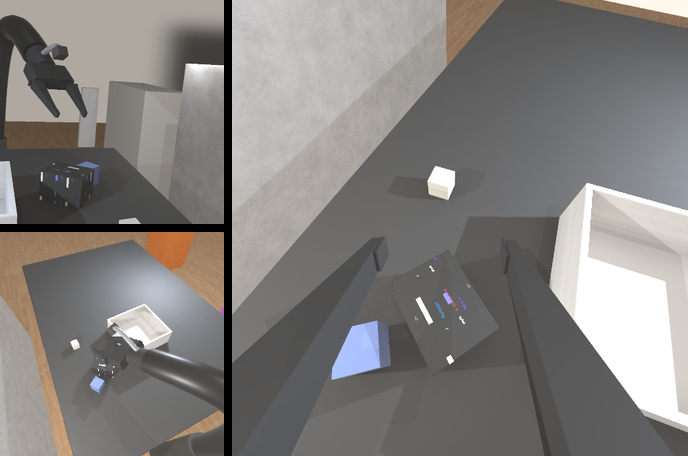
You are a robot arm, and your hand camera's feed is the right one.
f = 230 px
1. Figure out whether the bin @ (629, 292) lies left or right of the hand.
Right for the bin @ (629, 292).
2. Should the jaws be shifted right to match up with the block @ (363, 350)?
nope
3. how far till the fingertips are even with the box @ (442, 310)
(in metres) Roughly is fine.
Something like 0.05m.
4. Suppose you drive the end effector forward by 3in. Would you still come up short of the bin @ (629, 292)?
yep
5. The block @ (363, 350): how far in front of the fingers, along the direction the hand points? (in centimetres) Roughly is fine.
About 3cm.
